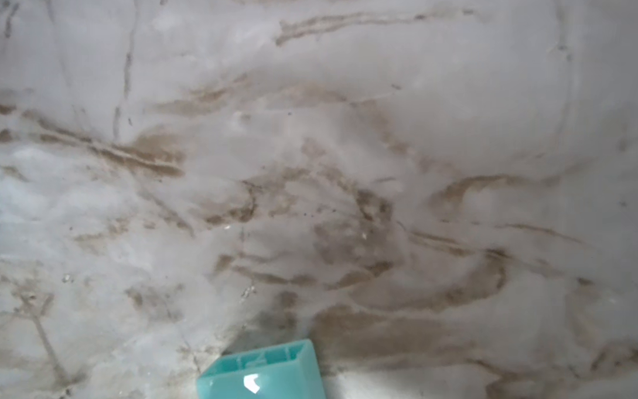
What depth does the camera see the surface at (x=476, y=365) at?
Looks like 10.7cm.

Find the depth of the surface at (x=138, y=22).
That's 12.4cm.

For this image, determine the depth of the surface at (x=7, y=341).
About 14.1cm from the camera.

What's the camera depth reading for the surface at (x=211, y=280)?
About 12.3cm.

